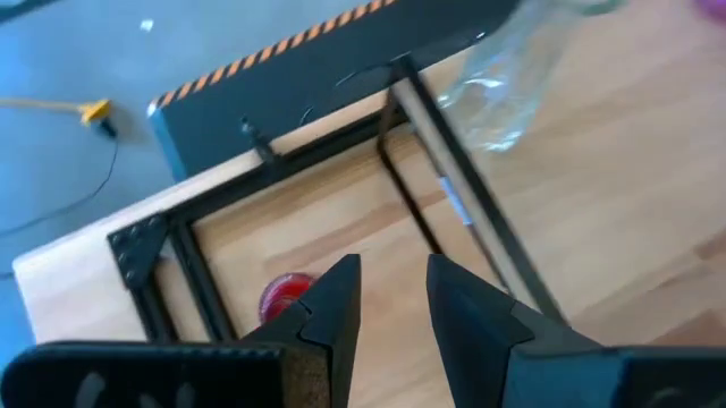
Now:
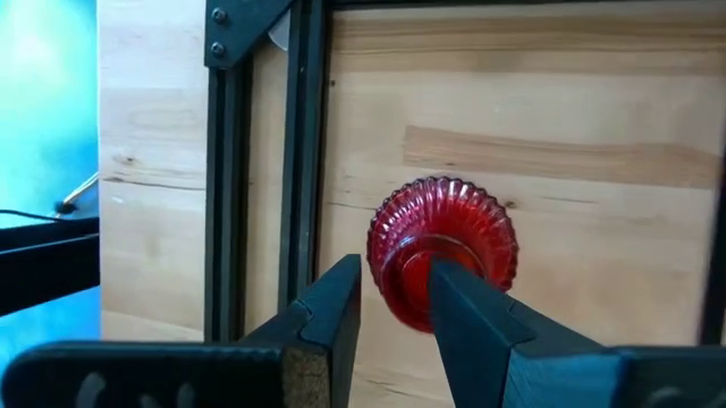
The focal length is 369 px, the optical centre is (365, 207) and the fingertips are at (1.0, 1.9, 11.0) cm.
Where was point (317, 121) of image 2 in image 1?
[210, 285]
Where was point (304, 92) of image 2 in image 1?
[195, 273]
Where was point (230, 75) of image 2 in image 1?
[145, 288]
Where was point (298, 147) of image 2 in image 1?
[206, 304]
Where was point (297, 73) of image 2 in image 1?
[187, 265]
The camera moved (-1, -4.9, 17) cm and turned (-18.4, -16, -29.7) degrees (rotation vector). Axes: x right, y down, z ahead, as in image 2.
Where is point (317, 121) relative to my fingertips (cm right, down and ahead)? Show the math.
In image 1: (210, 285)
Lens distortion: small, but the point shifts too little to triangulate reliably
Estimated depth ≈ 22.5 cm
Right of the camera = (x - centre x) · depth / focal length = (317 - 365) · 22.5 / 369 = -2.9 cm
Down from the camera = (y - centre y) · depth / focal length = (121 - 207) · 22.5 / 369 = -5.2 cm
Offset = (right, down, depth) - fingertips = (-2.9, -5.2, 22.5) - (1.0, 1.9, 11.0) = (-3.9, -7.1, 11.5) cm
If I closed now, would that point be between the fingertips? no
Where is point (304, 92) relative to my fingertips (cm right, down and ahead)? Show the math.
In image 1: (195, 273)
Lens distortion: small, but the point shifts too little to triangulate reliably
Estimated depth ≈ 22.4 cm
Right of the camera = (x - centre x) · depth / focal length = (304 - 365) · 22.4 / 369 = -3.7 cm
Down from the camera = (y - centre y) · depth / focal length = (92 - 207) · 22.4 / 369 = -7.0 cm
Offset = (right, down, depth) - fingertips = (-3.7, -7.0, 22.4) - (1.0, 1.9, 11.0) = (-4.7, -8.9, 11.4) cm
If I closed now, would that point be between the fingertips? no
